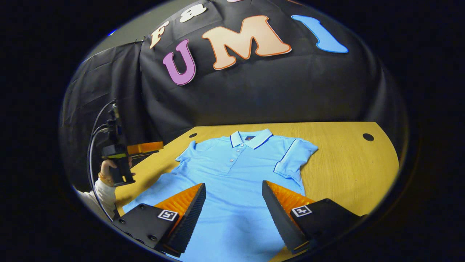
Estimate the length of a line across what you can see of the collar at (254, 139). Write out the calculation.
Actual span ≈ 15.0 cm
Endpoints: (231, 141), (269, 138)
Span in pixels = √((269 − 231)² + (141 − 138)²) = 38 px
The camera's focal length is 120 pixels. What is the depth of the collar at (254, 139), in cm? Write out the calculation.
Depth = focal length × actual span ÷ span in pixels = 120 × 15.0 ÷ 38 = 47.4 cm
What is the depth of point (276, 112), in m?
0.502
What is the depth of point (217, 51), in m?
0.411
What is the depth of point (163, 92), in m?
0.649
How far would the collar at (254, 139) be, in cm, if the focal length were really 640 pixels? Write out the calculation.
Depth = focal length × actual span ÷ span in pixels = 640 × 15.0 ÷ 38 = 252.6 cm
